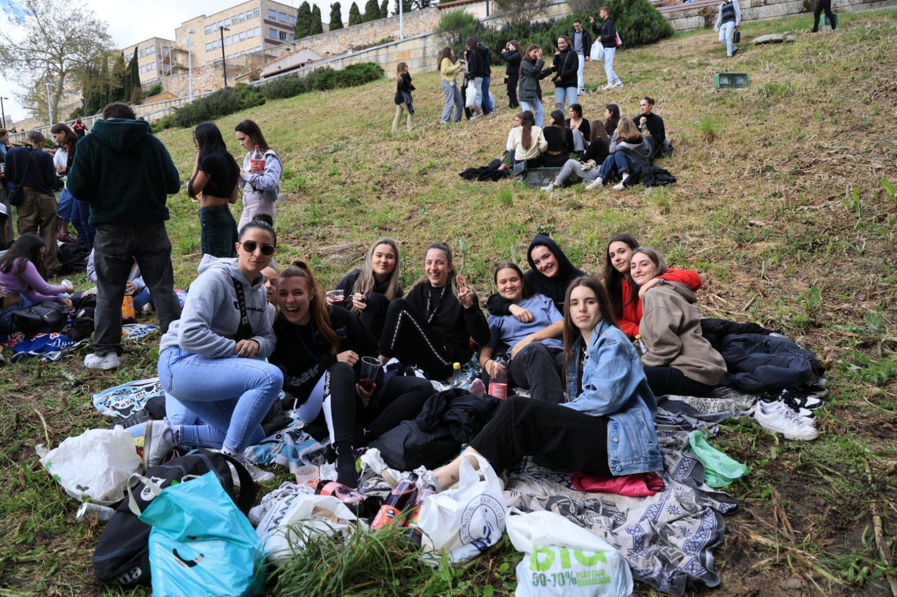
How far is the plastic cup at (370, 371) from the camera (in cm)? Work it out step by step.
Opposite edges: (369, 356), (369, 390)
Real size across the view ≈ 21.7 cm
Size in pixels = 390 - 356 = 34 px
Focal length ≈ 610 px
Depth = focal length * real size / size in pixels = 610 * 21.7 / 34 = 389.3 cm
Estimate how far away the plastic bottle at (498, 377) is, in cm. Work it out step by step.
Opposite edges: (499, 356), (498, 398)
Real size across the view ≈ 30.6 cm
Size in pixels = sqrt((499 - 498)^2 + (398 - 356)^2) = 42 px
Depth = focal length * real size / size in pixels = 610 * 30.6 / 42 = 444.4 cm
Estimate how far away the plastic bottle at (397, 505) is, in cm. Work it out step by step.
Opposite edges: (412, 472), (376, 530)
Real size across the view ≈ 32.5 cm
Size in pixels = sqrt((412 - 376)^2 + (530 - 472)^2) = 68 px
Depth = focal length * real size / size in pixels = 610 * 32.5 / 68 = 291.5 cm
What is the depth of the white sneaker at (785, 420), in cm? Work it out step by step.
Opposite edges: (757, 401), (815, 439)
Real size across the view ≈ 41.3 cm
Size in pixels = sqrt((815 - 757)^2 + (439 - 401)^2) = 69 px
Depth = focal length * real size / size in pixels = 610 * 41.3 / 69 = 365.1 cm
